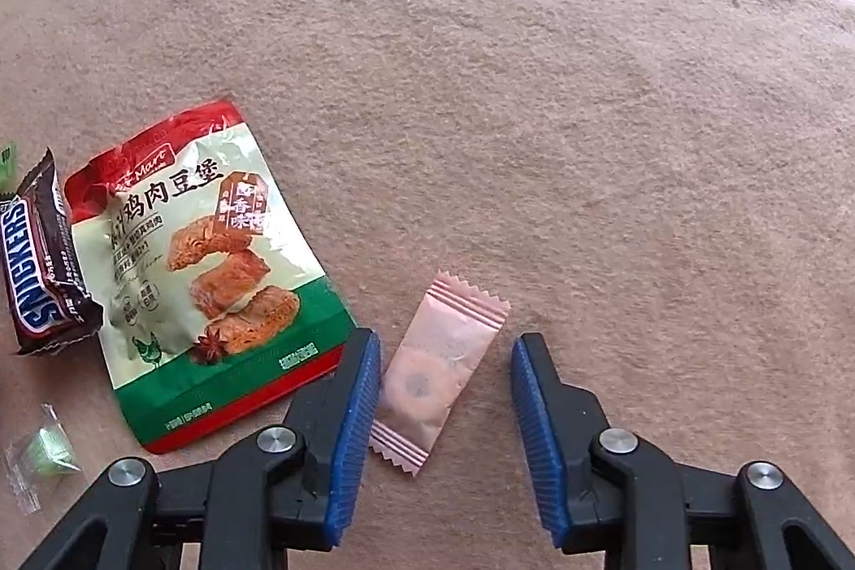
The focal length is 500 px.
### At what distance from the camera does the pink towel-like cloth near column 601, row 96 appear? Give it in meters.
I'd estimate 0.149 m.

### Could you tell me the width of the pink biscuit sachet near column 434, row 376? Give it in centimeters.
Approximately 2.0 cm.

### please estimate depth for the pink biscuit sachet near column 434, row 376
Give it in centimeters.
Depth: 12.3 cm.

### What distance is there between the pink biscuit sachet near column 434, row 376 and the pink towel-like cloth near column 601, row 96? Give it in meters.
It comes to 0.098 m.

